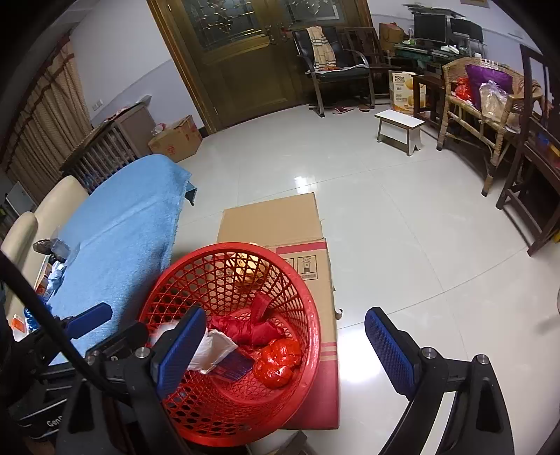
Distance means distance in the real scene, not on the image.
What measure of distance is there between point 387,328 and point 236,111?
270.1 cm

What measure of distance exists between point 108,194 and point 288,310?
60.9cm

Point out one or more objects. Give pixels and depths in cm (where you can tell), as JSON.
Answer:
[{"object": "flattened cardboard box", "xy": [280, 224], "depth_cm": 44.1}, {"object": "cream sofa", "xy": [46, 207]}, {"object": "blue box", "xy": [236, 366], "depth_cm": 26.9}]

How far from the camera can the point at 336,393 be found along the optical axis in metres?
0.248

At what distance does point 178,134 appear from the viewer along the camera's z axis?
1779mm

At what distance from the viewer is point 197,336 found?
100mm

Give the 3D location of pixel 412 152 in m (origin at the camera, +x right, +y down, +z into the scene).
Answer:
(0.866, -0.630, 1.148)

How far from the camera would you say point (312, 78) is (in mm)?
1467

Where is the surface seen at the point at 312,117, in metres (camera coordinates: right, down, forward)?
(0.286, -1.261, 1.817)

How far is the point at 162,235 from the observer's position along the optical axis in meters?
0.273

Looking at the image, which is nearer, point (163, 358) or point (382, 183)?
point (163, 358)

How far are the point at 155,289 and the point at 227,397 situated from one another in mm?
196

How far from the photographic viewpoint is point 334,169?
1.222 metres

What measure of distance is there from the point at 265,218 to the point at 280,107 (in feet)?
7.662

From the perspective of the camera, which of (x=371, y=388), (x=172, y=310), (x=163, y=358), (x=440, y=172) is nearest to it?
(x=163, y=358)

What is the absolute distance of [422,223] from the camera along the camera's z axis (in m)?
0.838

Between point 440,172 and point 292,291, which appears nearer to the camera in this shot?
point 292,291

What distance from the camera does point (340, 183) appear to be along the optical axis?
3.722ft
